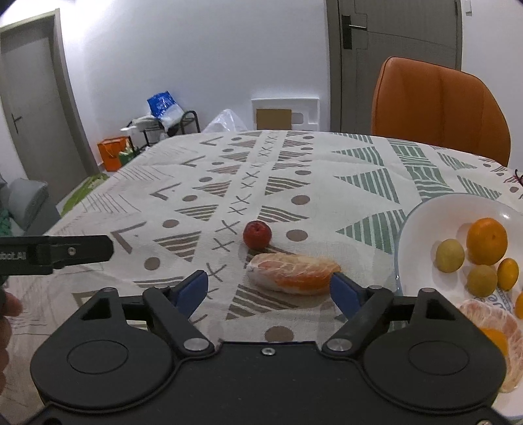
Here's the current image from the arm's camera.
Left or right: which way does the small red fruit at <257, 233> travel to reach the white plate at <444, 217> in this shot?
right

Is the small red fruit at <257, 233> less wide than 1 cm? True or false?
False.

